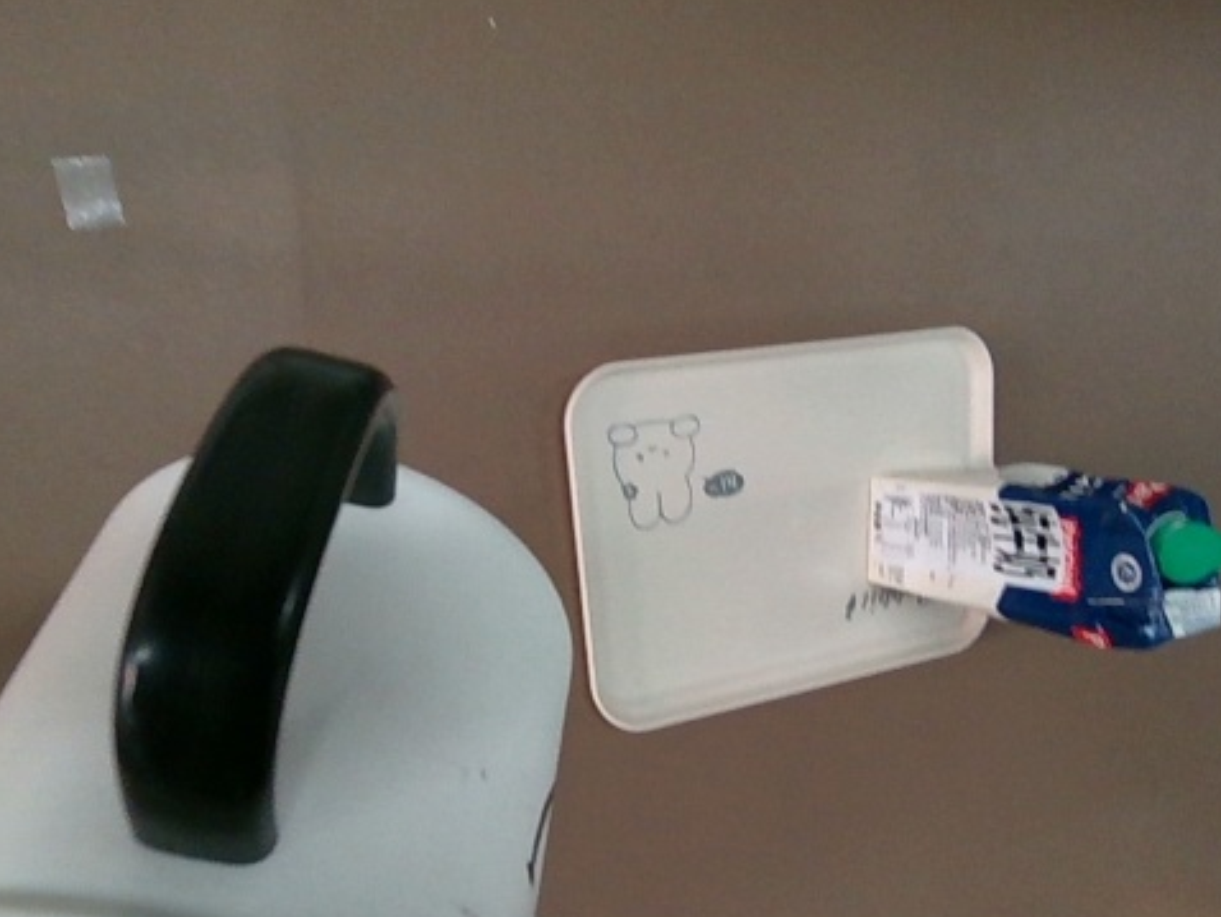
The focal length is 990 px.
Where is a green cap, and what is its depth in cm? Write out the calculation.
Position in the image: (1189, 547)
Edge pixels: (1191, 519), (1191, 583)
Apparent size = 583 - 519 = 64 px
Physical size: about 3.1 cm
Distance = focal length * physical size / apparent size = 990 * 3.1 / 64 = 48.0 cm
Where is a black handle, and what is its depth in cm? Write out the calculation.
Position in the image: (297, 443)
Edge pixels: (162, 850), (328, 358)
Apparent size = sqrt((328 - 162)^2 + (850 - 358)^2) = 519 px
Physical size: about 5.8 cm
Distance = focal length * physical size / apparent size = 990 * 5.8 / 519 = 11.1 cm
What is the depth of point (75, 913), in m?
0.100
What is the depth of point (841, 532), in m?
0.640
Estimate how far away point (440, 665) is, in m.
0.139
